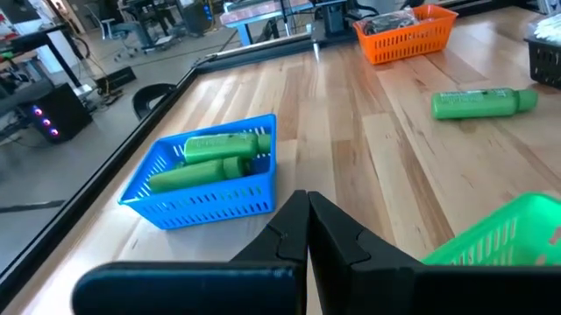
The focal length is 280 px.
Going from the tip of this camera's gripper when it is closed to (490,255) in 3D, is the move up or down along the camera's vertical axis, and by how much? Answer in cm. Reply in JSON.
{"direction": "down", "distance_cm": 4.1}

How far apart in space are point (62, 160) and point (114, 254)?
306.8cm

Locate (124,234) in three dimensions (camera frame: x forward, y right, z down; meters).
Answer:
(0.317, -0.178, 0.084)

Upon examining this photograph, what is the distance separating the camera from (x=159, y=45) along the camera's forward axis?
5275mm

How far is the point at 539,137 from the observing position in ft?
0.915

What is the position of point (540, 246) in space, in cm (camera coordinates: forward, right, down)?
(17.0, 15.6, 5.2)

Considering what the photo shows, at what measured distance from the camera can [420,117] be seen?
0.356 meters

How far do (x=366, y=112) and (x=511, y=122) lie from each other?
16.3 cm

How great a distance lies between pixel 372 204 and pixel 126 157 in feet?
1.290

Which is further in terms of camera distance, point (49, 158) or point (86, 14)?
point (86, 14)

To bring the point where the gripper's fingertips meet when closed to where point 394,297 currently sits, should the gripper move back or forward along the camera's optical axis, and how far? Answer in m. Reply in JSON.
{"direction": "back", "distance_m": 0.067}

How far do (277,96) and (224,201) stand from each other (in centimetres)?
29.3

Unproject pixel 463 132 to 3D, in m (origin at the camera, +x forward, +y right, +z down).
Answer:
(0.314, 0.202, -0.031)

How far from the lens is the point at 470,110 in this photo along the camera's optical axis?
1.042ft

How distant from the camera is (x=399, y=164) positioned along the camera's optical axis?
299 millimetres

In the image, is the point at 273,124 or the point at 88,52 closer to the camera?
the point at 273,124

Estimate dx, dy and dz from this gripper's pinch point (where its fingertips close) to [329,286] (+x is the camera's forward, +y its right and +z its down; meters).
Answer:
(-0.035, 0.002, 0.015)

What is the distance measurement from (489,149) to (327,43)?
1.572ft

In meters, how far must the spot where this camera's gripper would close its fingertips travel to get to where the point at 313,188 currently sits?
0.194

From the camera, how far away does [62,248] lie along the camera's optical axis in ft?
1.061

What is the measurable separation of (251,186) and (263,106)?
26.5 cm

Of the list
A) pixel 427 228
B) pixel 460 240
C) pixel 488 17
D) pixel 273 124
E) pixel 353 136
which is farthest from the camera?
pixel 488 17

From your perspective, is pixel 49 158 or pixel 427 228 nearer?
pixel 427 228

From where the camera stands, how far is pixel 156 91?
61.1cm

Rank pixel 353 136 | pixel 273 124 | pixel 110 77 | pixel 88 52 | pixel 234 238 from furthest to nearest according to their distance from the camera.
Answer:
pixel 88 52
pixel 110 77
pixel 353 136
pixel 273 124
pixel 234 238

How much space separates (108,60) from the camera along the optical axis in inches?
185.18

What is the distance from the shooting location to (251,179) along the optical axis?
256 millimetres
